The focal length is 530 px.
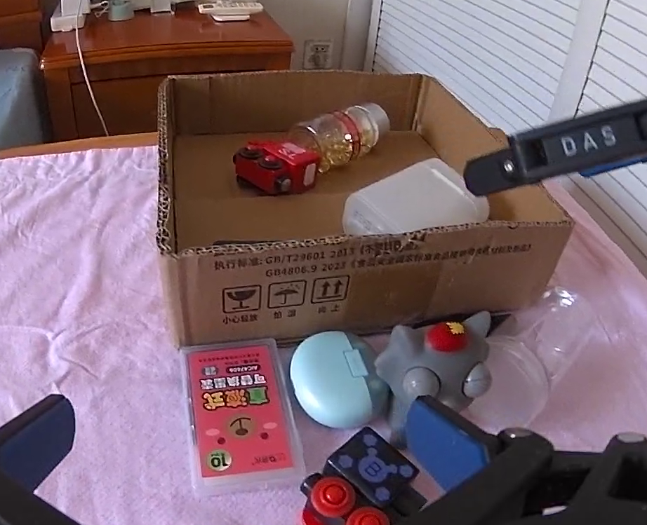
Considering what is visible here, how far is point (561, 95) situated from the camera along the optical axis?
701 mm

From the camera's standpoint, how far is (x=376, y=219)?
1.074ft

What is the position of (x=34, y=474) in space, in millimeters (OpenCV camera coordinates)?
(-67, 51, 103)

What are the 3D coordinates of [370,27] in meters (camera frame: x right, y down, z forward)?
(0.146, -0.646, 1.345)

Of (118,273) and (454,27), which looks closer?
(118,273)

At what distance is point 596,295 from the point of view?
0.381 meters

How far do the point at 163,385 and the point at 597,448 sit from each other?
26.3 centimetres

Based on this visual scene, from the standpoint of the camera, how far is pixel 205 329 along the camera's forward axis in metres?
0.280

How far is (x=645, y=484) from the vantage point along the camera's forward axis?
77 millimetres

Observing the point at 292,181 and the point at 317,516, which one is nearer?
the point at 317,516

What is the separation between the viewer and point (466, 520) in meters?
0.068

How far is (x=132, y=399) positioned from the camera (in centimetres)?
26.3

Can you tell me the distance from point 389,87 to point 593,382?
0.321 metres

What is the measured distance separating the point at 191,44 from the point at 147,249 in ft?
2.172

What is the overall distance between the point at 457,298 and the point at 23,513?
288 millimetres

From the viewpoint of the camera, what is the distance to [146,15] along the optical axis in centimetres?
99.5

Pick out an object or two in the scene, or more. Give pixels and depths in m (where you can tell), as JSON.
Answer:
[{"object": "grey spiky toy", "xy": [437, 367], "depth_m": 0.233}, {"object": "clear plastic cup", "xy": [542, 353]}, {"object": "pink card case", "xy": [241, 416], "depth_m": 0.255}, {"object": "pink cloth", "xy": [51, 311], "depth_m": 0.300}, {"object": "light blue round case", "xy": [335, 381], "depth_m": 0.268}]

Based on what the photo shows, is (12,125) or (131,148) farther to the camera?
(12,125)
